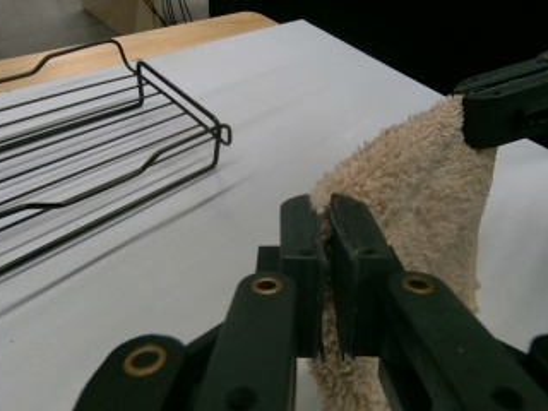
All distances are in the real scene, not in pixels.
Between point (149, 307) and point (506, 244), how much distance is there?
274 mm

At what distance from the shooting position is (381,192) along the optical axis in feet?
0.388

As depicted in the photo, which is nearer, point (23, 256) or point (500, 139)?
point (500, 139)

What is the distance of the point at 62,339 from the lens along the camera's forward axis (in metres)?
0.196

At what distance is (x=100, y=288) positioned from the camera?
21.8cm

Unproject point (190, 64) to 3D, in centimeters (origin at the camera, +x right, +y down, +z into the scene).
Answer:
(-9.3, -15.8, 41.6)

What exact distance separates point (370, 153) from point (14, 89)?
1.137 feet

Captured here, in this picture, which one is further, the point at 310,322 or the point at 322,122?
the point at 322,122

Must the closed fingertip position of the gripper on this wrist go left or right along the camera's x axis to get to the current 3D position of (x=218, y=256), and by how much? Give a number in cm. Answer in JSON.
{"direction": "left", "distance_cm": 5.0}

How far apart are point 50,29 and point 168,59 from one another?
5.140ft

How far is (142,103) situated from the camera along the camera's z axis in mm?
345

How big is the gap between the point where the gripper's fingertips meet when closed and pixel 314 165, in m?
0.222

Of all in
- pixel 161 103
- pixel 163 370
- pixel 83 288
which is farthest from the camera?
pixel 161 103

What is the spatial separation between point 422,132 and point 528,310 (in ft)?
0.655

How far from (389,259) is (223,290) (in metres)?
0.171

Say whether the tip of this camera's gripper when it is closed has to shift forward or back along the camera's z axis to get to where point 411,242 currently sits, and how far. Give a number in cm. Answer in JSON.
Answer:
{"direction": "forward", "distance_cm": 3.1}

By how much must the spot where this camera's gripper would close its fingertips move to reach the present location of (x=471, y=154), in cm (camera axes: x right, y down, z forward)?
(7.1, -2.8, 4.2)

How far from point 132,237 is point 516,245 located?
29.6 cm

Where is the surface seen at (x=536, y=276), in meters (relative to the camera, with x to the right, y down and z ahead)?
(0.201, 0.054, 0.277)

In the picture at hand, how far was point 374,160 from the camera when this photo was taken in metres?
0.120

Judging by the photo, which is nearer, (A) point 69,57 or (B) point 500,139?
(B) point 500,139

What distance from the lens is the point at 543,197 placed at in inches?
13.65

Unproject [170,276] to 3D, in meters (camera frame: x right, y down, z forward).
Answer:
(-0.064, 0.044, 0.232)

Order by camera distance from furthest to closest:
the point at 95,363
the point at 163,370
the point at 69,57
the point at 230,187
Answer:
the point at 69,57 → the point at 230,187 → the point at 95,363 → the point at 163,370

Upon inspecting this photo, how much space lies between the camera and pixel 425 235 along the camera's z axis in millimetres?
148

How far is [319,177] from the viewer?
0.319 metres

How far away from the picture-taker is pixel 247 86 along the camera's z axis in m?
0.403
